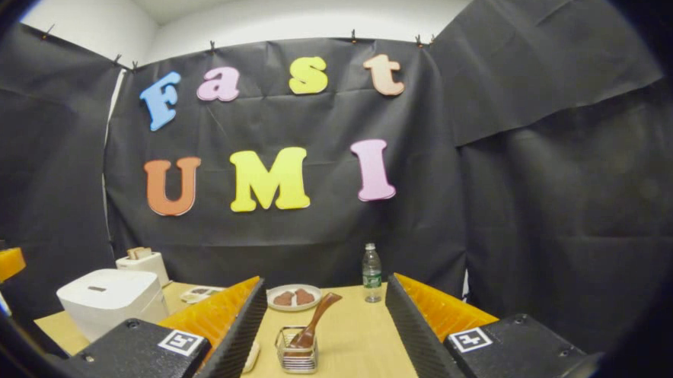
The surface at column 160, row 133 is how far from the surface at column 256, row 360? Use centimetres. About 117.3cm
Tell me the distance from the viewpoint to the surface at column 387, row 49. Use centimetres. About 110.4cm
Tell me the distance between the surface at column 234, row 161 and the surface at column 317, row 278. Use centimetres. About 69.0cm
